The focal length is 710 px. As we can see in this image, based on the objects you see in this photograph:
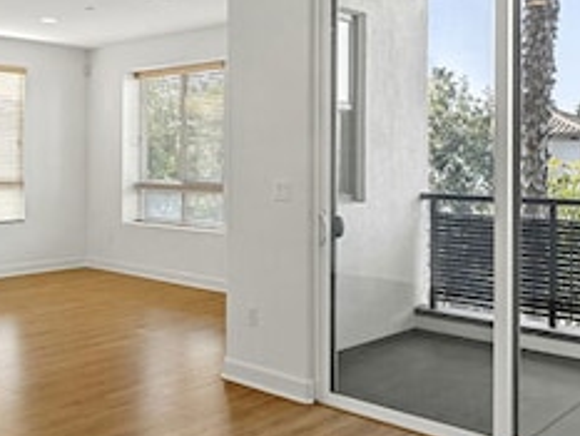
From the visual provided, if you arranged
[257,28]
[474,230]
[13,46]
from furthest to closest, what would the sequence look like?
[13,46] > [257,28] > [474,230]

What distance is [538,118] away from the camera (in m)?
3.17

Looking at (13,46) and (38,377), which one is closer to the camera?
(38,377)

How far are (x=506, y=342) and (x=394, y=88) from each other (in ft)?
4.39

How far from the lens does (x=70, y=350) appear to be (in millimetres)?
4887

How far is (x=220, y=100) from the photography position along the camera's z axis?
7194 mm

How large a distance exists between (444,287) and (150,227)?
15.9 ft

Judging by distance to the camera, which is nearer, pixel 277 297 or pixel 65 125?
pixel 277 297

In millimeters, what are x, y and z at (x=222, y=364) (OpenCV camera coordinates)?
(-438, 909, 4511)

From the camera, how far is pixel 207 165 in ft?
24.1

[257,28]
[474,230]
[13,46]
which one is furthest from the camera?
[13,46]

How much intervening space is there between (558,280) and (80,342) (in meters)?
3.34

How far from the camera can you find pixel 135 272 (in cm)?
793

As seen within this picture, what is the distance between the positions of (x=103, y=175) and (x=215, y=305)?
263 centimetres

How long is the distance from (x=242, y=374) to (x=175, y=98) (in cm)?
410

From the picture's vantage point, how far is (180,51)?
7328 mm

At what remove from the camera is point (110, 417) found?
3.65m

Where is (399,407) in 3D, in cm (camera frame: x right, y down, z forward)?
(53, 93, 367)

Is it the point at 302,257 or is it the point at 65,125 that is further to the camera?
the point at 65,125

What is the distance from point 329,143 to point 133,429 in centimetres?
177

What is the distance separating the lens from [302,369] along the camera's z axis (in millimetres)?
3940

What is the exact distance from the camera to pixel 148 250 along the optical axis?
7.80 metres

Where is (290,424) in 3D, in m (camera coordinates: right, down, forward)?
(-0.01, 1.02, 3.62)
